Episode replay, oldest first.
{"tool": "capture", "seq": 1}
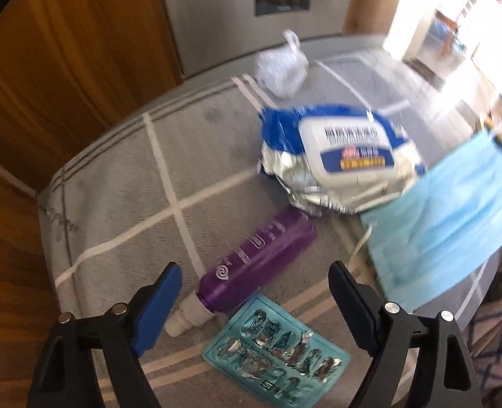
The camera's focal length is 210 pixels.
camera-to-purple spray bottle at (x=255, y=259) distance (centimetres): 13.1
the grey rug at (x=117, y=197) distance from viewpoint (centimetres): 17.8
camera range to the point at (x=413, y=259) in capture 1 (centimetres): 12.9
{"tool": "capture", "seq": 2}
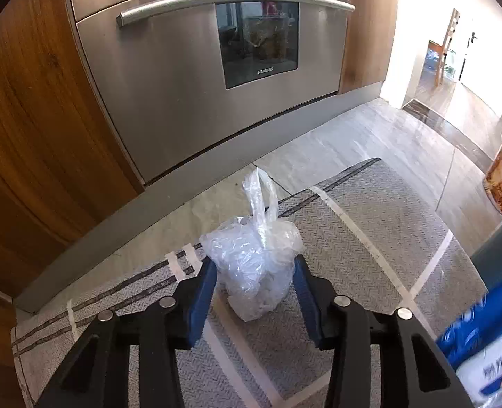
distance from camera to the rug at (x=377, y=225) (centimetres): 15.1
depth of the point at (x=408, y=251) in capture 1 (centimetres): 13.2
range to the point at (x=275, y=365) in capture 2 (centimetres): 10.2
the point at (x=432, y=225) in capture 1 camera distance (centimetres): 12.5
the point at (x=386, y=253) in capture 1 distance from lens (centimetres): 14.1
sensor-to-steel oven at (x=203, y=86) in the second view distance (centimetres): 31.0
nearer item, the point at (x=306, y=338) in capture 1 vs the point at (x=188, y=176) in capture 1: point at (x=306, y=338) in capture 1
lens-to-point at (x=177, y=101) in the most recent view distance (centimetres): 30.0
